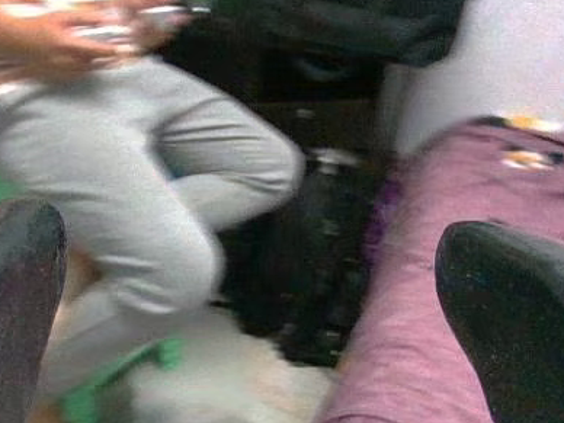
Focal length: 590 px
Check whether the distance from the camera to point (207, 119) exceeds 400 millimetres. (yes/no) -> Yes
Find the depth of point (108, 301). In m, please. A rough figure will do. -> Approximately 0.79 metres
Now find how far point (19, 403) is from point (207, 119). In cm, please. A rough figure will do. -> Approximately 89 centimetres
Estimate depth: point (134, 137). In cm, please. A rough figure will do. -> Approximately 82 centimetres
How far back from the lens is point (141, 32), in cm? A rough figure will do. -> Approximately 95 centimetres
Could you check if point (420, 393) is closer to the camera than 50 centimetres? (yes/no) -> No
